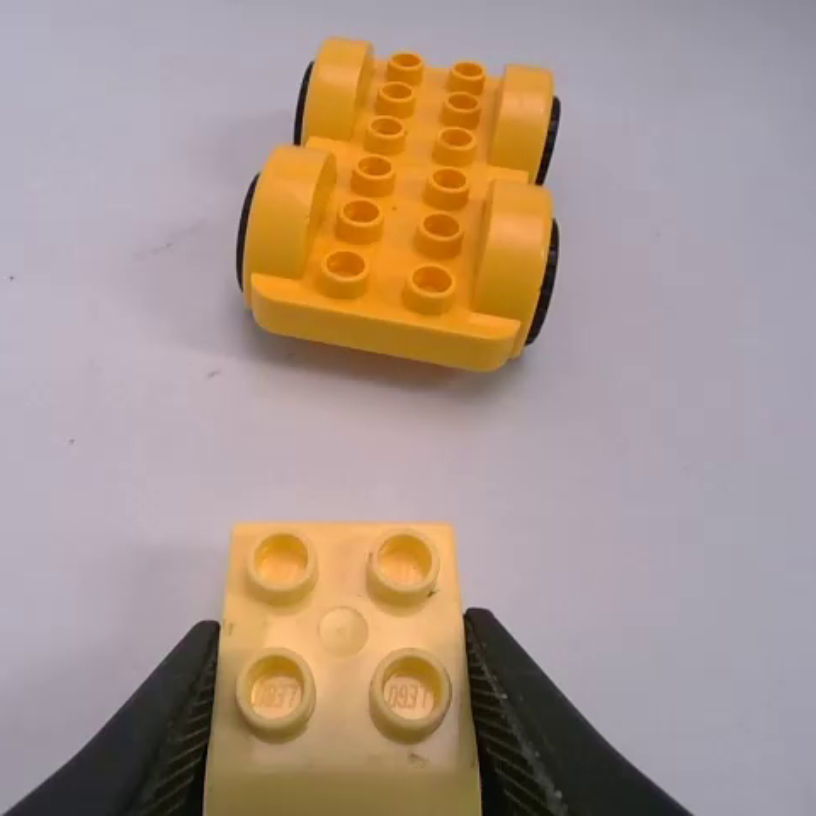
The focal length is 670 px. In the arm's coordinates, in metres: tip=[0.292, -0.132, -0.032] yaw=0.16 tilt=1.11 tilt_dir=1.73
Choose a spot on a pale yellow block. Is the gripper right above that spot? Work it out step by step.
Pale yellow block: pixel (344, 668)
Where the gripper would land: (341, 655)
Gap right in the picture ≈ 0.000 m
Gap up in the picture ≈ -0.005 m
Picture right, in the arm's axes = (cos(yaw), sin(yaw)) = (cos(0.16), sin(0.16)) = (0.987, 0.159)
Picture up, in the arm's axes = (-sin(yaw), cos(yaw)) = (-0.159, 0.987)
Move = gap right * picture right + gap up * picture up = 0.000 * (0.987, 0.159) + (-0.005) * (-0.159, 0.987) = (0.001, -0.005) m
Target = tip + move = (0.292, -0.132) + (0.001, -0.005) = (0.293, -0.137) m
Distance to move = sqrt(0.001^2 + (-0.005)^2) = 0.005 m
Lined up (within 0.02 m)? 0.005 < 0.02, so yes
